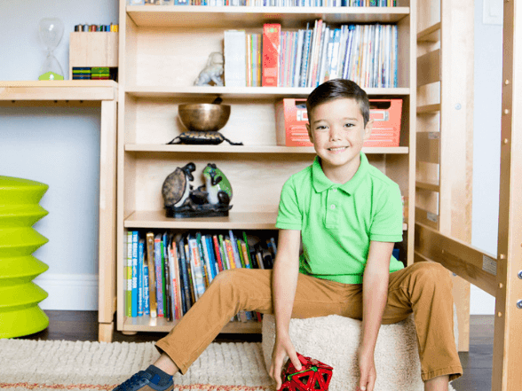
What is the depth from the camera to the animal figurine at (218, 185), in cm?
210.4
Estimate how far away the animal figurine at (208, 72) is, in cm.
211.5
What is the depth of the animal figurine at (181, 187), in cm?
210.0
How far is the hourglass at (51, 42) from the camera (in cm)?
221.9
